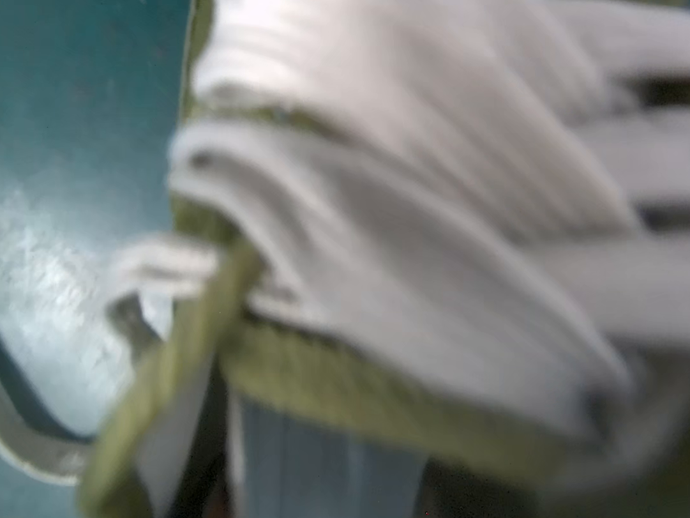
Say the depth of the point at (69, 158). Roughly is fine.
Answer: About 12 cm from the camera.
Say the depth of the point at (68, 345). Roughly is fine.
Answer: About 13 cm from the camera.
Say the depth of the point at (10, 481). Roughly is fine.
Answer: About 13 cm from the camera.
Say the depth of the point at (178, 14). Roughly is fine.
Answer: About 11 cm from the camera.
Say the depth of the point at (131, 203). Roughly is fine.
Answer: About 12 cm from the camera.
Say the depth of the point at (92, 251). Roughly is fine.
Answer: About 12 cm from the camera.
